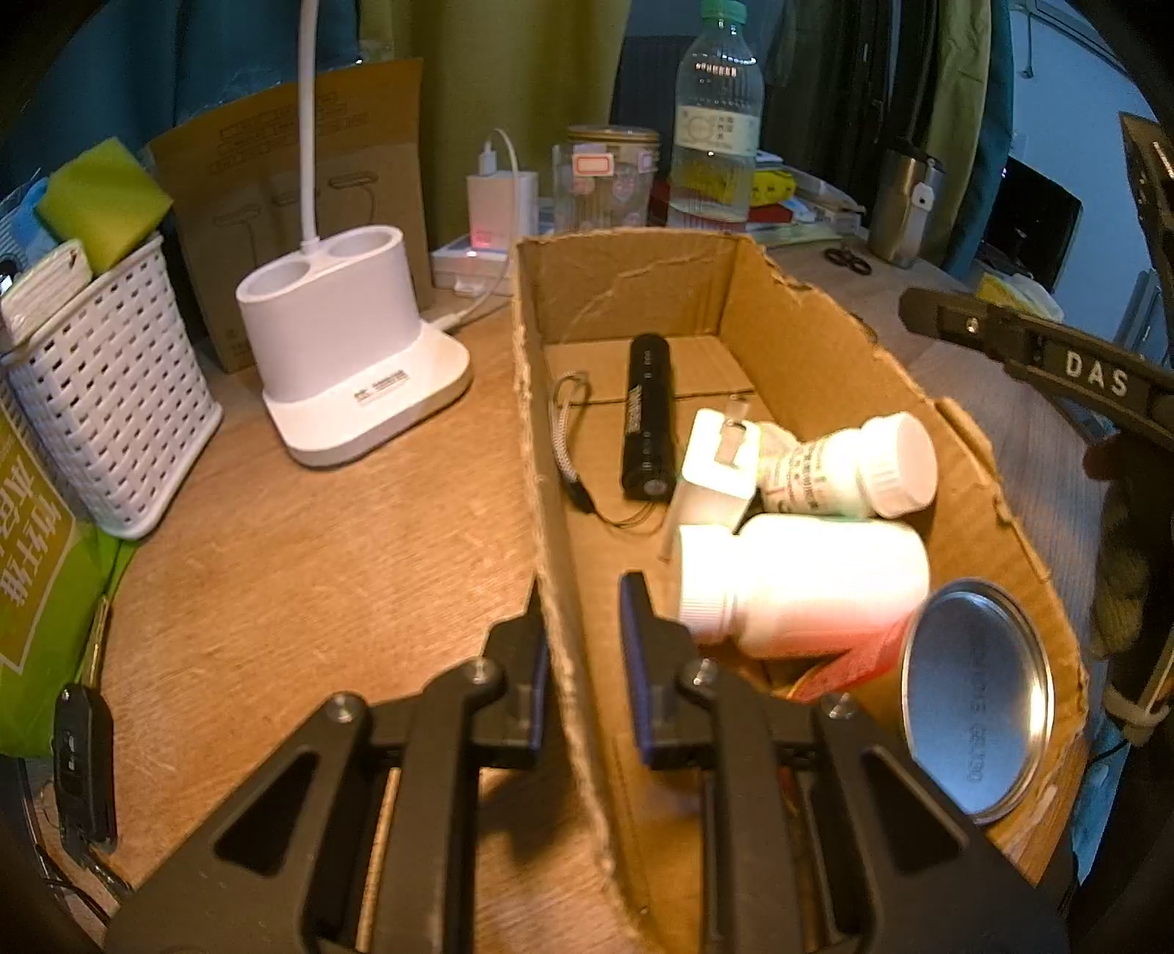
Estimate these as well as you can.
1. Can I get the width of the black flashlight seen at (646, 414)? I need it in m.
~0.02 m
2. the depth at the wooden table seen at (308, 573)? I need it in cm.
~14 cm
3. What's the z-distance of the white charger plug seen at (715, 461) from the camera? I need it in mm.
~127 mm
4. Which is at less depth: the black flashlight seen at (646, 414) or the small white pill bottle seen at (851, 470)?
the small white pill bottle
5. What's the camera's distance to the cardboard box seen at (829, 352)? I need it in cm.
~16 cm
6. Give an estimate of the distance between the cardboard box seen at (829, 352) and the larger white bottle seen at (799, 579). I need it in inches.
~4 in
